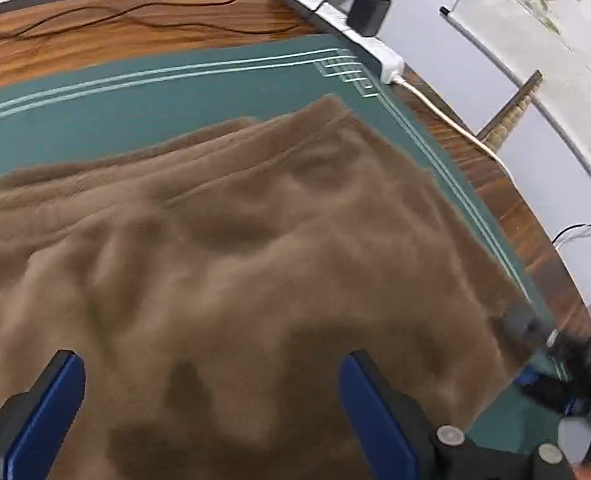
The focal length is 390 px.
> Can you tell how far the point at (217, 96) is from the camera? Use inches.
About 14.3 in from the camera.
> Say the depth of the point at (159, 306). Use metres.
The camera is 0.202 m from the point at (159, 306).
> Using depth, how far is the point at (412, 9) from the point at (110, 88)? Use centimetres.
Best guess: 133.1 cm.
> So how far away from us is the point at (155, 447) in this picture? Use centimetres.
The point at (155, 447) sits about 15.7 cm away.
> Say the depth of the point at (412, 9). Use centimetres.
About 124.6 cm.
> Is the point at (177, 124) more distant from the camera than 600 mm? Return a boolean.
False
